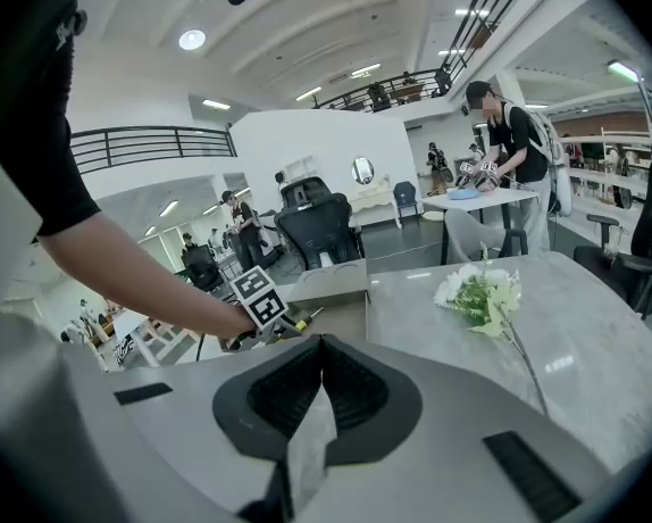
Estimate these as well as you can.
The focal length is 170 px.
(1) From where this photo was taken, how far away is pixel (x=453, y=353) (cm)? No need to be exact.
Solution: about 24 centimeters
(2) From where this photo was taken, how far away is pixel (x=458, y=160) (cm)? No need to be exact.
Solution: about 419 centimeters
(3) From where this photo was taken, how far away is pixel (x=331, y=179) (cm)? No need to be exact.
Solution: about 342 centimeters
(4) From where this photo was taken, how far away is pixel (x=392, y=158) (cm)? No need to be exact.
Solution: about 299 centimeters
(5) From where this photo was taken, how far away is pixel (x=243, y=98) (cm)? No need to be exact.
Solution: about 397 centimeters
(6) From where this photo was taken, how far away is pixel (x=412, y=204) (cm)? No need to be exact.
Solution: about 308 centimeters
